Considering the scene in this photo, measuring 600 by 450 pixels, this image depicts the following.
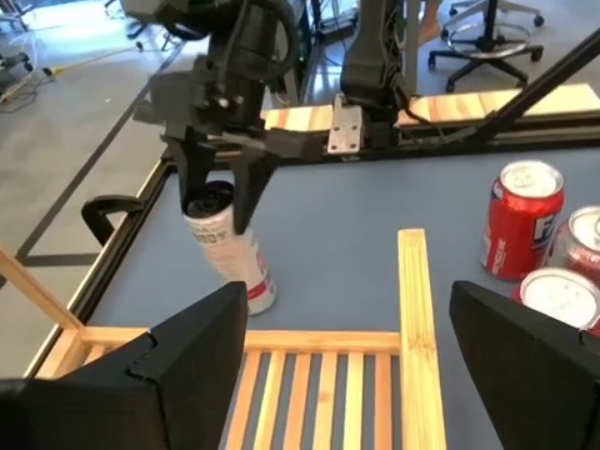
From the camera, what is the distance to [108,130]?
2.82 meters

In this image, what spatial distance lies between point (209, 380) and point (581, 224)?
1.203 feet

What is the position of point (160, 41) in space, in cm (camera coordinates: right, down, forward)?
(-136.3, -179.5, 399.1)

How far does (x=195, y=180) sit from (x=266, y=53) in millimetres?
139

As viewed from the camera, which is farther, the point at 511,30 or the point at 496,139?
the point at 511,30

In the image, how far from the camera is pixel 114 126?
2.85 m

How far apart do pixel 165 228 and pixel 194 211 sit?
253mm

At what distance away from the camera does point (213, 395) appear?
81mm

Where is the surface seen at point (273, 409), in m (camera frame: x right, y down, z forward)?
(-0.025, 0.174, 0.380)

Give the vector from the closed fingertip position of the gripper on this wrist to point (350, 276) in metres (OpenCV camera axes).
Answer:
(0.049, 0.043, 0.382)

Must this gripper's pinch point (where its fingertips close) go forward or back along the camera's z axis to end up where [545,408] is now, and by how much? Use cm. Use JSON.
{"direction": "back", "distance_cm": 4.1}

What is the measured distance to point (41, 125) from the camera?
3.06 m

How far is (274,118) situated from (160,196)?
27.1 centimetres

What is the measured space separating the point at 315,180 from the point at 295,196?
4.6 cm

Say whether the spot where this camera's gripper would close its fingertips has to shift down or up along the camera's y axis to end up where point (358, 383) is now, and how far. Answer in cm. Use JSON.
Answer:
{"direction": "down", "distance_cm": 13.1}

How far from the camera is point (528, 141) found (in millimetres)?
593

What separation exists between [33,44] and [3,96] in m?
1.37

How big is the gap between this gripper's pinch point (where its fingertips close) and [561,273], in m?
0.27

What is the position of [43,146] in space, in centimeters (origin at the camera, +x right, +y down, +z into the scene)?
(-175.9, -53.6, 280.3)

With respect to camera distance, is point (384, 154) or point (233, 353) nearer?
point (233, 353)

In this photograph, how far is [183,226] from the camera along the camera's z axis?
613 mm

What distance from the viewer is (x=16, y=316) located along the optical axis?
1687 mm

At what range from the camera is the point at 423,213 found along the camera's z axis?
549 millimetres

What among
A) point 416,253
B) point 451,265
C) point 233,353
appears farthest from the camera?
point 451,265

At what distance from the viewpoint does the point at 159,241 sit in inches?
23.50

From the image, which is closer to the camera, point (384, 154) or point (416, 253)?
point (416, 253)

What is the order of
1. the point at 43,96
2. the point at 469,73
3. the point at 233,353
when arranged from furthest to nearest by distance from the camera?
the point at 43,96 > the point at 469,73 > the point at 233,353
